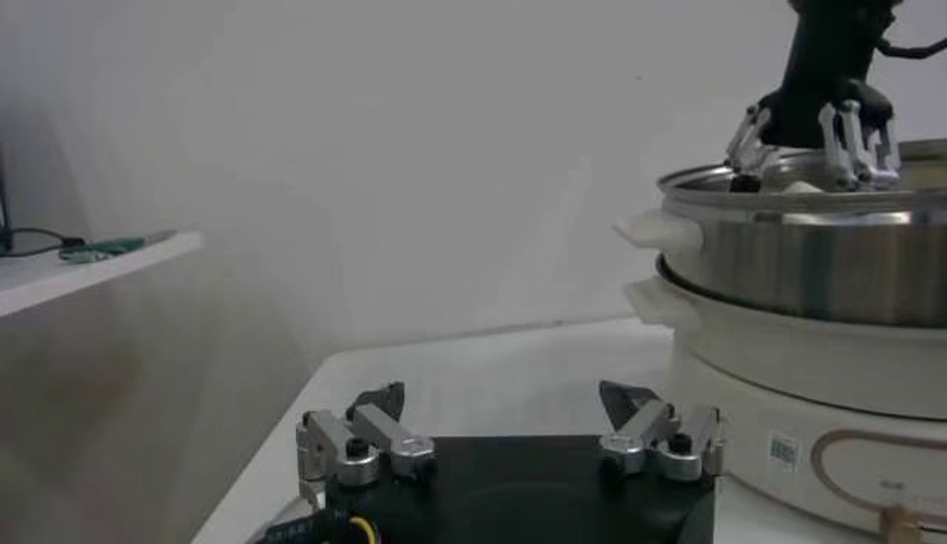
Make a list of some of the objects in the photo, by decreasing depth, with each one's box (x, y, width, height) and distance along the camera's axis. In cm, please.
- white electric cooker: [617, 140, 330, 403]; 28.2 cm
- metal steamer pot: [616, 139, 331, 189]; 27.5 cm

